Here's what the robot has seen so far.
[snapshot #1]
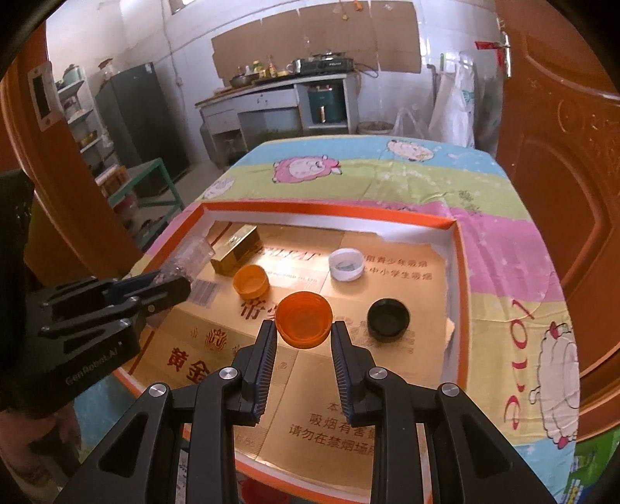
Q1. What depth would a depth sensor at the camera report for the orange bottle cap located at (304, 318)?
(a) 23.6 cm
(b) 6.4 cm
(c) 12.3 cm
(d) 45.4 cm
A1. c

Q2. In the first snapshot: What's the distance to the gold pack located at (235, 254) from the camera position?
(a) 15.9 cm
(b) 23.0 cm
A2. b

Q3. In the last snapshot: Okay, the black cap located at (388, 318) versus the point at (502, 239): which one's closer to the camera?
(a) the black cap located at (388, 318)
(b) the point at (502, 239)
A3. a

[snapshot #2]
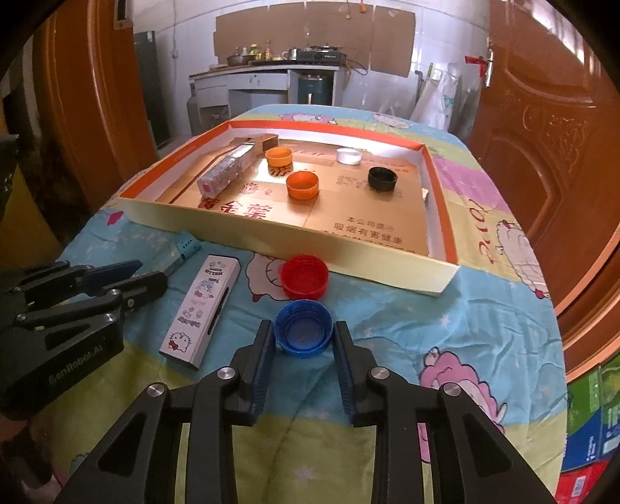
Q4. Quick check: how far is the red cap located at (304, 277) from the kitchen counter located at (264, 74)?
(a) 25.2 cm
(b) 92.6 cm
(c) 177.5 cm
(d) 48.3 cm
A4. c

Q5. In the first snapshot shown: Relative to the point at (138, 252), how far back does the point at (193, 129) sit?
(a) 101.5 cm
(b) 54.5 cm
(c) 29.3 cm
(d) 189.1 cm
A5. d

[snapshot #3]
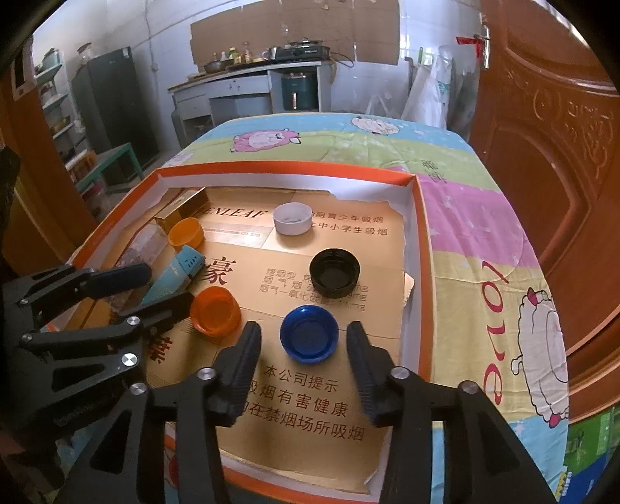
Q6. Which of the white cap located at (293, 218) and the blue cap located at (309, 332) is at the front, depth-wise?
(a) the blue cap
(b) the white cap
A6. a

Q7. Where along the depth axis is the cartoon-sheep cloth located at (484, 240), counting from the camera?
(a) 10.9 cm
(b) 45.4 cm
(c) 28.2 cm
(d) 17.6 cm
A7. d

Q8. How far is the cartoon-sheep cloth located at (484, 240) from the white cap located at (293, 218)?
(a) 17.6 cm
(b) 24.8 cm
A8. a

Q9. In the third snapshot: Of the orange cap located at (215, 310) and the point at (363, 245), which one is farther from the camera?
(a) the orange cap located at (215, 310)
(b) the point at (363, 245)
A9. b

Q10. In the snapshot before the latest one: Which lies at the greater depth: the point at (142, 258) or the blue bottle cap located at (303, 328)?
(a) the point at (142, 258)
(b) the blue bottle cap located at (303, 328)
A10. a

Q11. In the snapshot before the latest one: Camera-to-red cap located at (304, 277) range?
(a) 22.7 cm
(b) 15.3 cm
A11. b

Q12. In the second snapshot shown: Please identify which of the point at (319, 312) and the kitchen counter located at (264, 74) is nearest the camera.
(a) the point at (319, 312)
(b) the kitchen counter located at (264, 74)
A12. a

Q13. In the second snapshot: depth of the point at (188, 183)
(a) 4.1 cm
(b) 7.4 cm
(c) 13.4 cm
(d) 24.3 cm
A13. d

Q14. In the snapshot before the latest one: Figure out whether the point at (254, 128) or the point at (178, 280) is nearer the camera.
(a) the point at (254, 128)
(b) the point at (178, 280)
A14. b

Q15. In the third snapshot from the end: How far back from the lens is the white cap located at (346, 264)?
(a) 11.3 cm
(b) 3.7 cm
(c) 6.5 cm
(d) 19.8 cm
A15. d

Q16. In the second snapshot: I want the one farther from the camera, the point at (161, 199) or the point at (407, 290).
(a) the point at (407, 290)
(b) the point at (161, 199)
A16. b

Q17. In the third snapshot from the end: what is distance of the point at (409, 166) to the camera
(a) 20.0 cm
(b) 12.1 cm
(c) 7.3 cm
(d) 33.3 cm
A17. d

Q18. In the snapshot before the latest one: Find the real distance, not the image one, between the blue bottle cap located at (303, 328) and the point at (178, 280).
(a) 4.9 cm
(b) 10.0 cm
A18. b

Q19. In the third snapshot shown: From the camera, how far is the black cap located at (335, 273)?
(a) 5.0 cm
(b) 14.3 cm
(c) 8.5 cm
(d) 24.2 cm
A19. b

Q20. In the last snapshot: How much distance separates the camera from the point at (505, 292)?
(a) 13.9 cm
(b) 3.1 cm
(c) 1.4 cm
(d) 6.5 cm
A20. a

